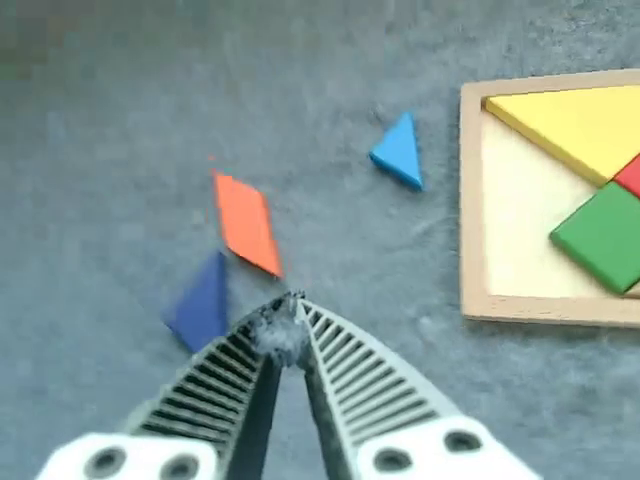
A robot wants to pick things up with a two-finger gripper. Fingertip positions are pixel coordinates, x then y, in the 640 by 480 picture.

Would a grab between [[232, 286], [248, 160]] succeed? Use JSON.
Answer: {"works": false, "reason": "blocked"}

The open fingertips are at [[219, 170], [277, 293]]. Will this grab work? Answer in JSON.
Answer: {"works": true}

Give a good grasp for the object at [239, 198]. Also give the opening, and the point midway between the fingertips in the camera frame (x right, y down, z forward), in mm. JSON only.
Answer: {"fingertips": [[227, 167], [273, 293]], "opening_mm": 87, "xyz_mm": [-40, -9, 252]}

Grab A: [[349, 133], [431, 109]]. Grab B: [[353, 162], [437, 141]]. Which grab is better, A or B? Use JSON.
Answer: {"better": "B", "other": "slips"}

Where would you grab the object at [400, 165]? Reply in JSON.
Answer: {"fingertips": [[353, 168], [439, 149]]}

